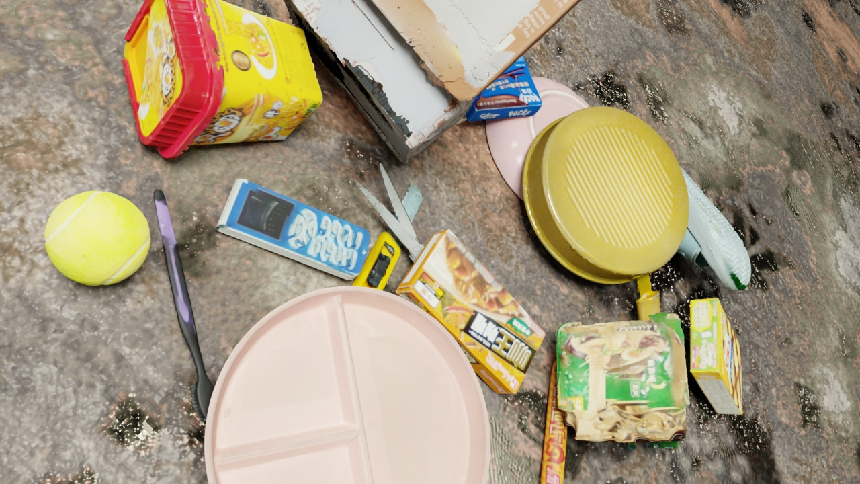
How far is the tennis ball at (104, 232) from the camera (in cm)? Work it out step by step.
Edges: (44, 238), (150, 238)
True size ≈ 7.3 cm
Size in the image = 150 - 44 = 106 px
Focal length ≈ 620 px
Distance from the camera = focal length * true size / size in the image = 620 * 7.3 / 106 = 42.7 cm
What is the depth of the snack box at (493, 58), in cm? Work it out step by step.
Edges: (494, 0), (494, 119)
True size ≈ 13.4 cm
Size in the image = 119 - 0 = 119 px
Distance from the camera = focal length * true size / size in the image = 620 * 13.4 / 119 = 69.8 cm
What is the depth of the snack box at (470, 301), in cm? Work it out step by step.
Edges: (416, 257), (527, 369)
True size ≈ 14.7 cm
Size in the image = sqrt((527 - 416)^2 + (369 - 257)^2) = 158 px
Distance from the camera = focal length * true size / size in the image = 620 * 14.7 / 158 = 57.7 cm
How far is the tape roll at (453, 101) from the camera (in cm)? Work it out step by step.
Edges: (421, 60), (441, 126)
True size ≈ 7.7 cm
Size in the image = sqrt((441 - 421)^2 + (126 - 60)^2) = 69 px
Distance from the camera = focal length * true size / size in the image = 620 * 7.7 / 69 = 69.2 cm
